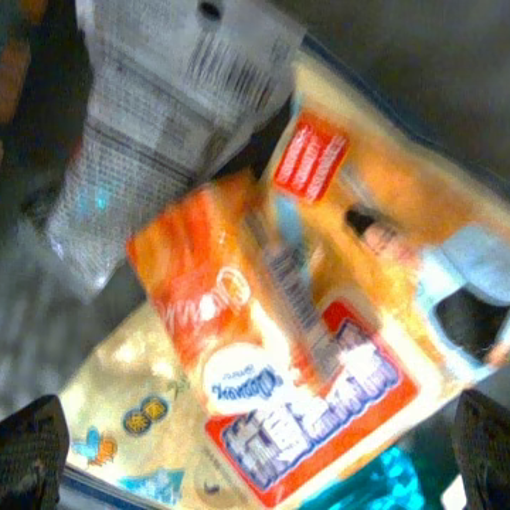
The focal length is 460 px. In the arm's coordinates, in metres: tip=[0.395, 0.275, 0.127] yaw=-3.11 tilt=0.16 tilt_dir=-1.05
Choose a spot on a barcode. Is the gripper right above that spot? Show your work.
Barcode: pixel (223, 70)
Going straight down, the gripper lands at: (273, 309)
Error right in the picture: about -0.022 m
Error up in the picture: about 0.074 m
Picture right, in the arm's axes = (cos(yaw), sin(yaw)) = (cos(-3.11), sin(-3.11)) = (-1.000, -0.032)
Picture up, in the arm's axes = (-sin(yaw), cos(yaw)) = (0.032, -1.000)
Move = error right * picture right + error up * picture up = -0.022 * (-1.000, -0.032) + 0.074 * (0.032, -1.000) = (0.024, -0.073) m
New position = tip + move = (0.395, 0.275) + (0.024, -0.073) = (0.419, 0.202) m
Distance to move = sqrt(0.024^2 + (-0.073)^2) = 0.077 m
Lined up (within 0.02 m)? 0.077 >= 0.02, so no
